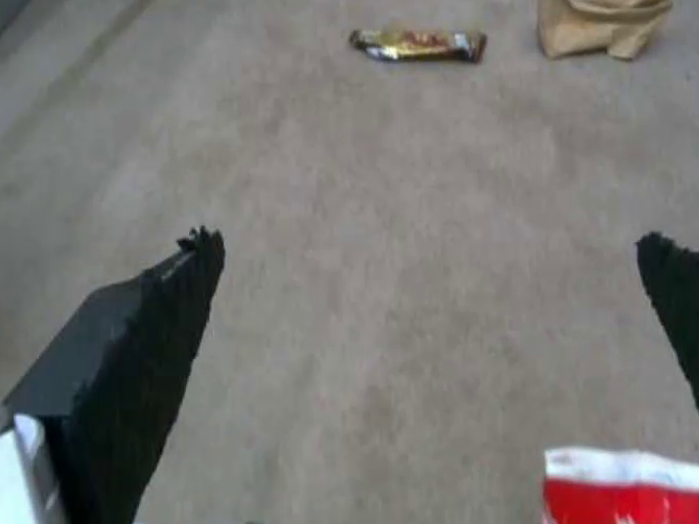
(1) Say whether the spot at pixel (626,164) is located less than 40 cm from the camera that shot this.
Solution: No.
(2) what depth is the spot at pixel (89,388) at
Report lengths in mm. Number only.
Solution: 73
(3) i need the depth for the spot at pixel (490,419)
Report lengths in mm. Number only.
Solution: 424
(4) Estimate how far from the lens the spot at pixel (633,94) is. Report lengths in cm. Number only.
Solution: 64.8
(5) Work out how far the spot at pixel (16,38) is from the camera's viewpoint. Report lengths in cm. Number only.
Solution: 90.4
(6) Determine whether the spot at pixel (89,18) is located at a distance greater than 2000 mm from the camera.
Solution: No.
